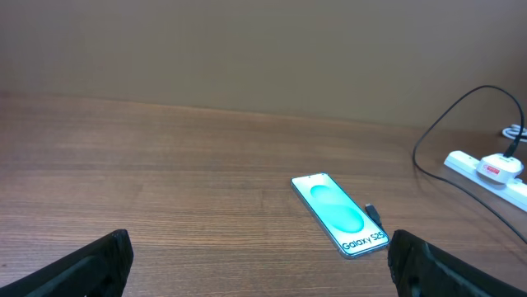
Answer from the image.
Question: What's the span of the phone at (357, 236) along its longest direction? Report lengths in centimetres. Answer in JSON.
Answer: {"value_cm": 14.4}

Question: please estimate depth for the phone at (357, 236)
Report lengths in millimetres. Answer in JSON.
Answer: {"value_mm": 325}

